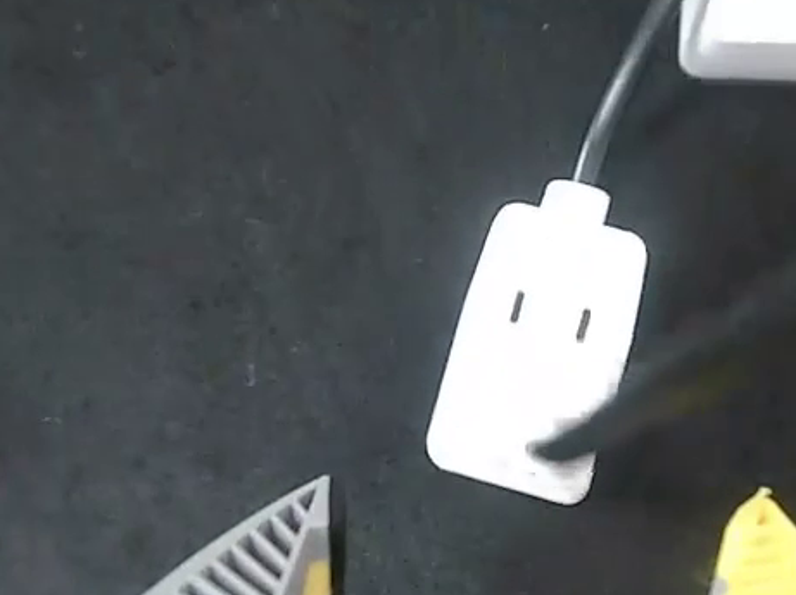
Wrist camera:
> Tell me how far into the scene the white outlet socket sits, measured from the camera. Reply in plain English.
The white outlet socket sits about 134 mm away.
> Planning a pinch grasp: is the white outlet socket narrower than the 54 mm finger gap? (Y/N)
Y
> What's the biggest dimension of the white outlet socket? Reply in plain English.
Maybe 55 mm.
